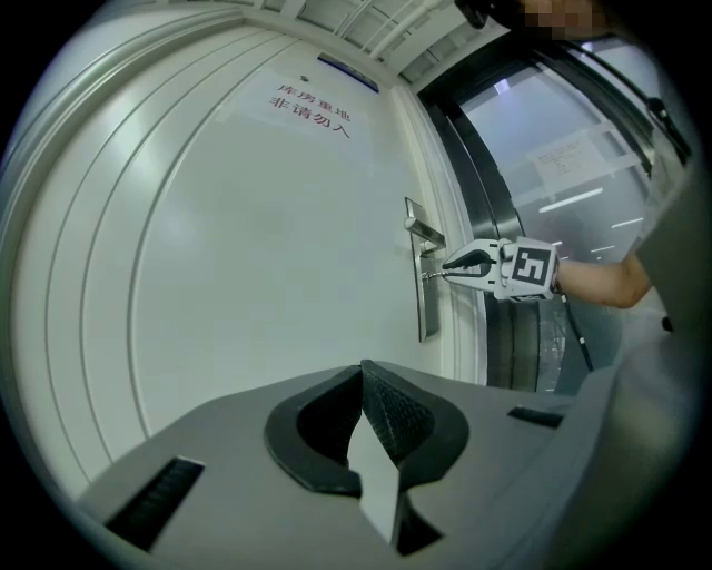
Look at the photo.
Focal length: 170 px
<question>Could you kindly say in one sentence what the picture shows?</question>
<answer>The picture shows a person using a hand-held gripper at the lock of a white door, seen from a camera mounted on another gripper.</answer>
<question>I'd like the distance from the camera to point (239, 290). No need to be exact.</question>
<answer>6 in</answer>
<question>How far from the camera would you say the plate seen at (423, 293) is? No need to be exact.</question>
<answer>13 in</answer>
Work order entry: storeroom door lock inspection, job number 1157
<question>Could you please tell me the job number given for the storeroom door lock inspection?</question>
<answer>Job number 1157</answer>
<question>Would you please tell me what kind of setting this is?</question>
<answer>Indoors, in front of a white door</answer>
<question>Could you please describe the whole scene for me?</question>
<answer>A wrist or hand-held gripper camera looks through a fisheye lens at a closed white door with red Chinese writing and a metal lever handle. On the right, a person's arm extends toward the door with a white and black gripper that carries a square black-and-white marker, reaching the lock area below the handle. Beside the door is a dark-framed glass panel with a paper taped to it, and the jaws of the camera's own gripper fill the bottom of the view.</answer>
<question>what is distance between the plate seen at (423, 293) and point (305, 352)
No need to be exact.</question>
<answer>10 in</answer>
